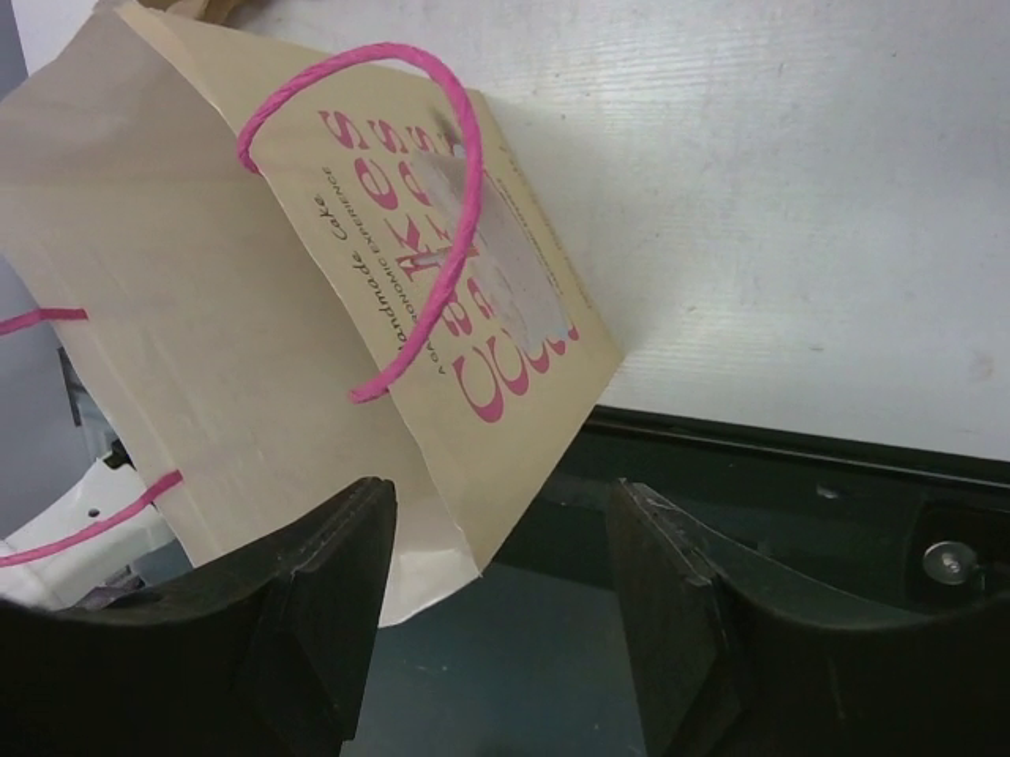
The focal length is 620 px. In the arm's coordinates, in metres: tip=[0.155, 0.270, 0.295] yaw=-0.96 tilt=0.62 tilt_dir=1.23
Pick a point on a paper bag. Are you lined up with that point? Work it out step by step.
Paper bag: pixel (243, 295)
Going straight down, the gripper lands at: (669, 253)
Offset right in the image ≈ -0.180 m
Offset up in the image ≈ -0.004 m
Image right, in the arm's axes = (cos(yaw), sin(yaw)) = (cos(-0.96), sin(-0.96)) = (0.574, -0.819)
Image up, in the arm's axes = (-sin(yaw), cos(yaw)) = (0.819, 0.574)
Move = offset right * image right + offset up * image up = -0.180 * (0.574, -0.819) + (-0.004) * (0.819, 0.574) = (-0.107, 0.145) m
Goal = tip + move = (0.155, 0.270) + (-0.107, 0.145) = (0.048, 0.415) m
Length of the move = sqrt((-0.107)^2 + 0.145^2) = 0.180 m
Lined up (within 0.02 m)? 0.180 >= 0.02, so no
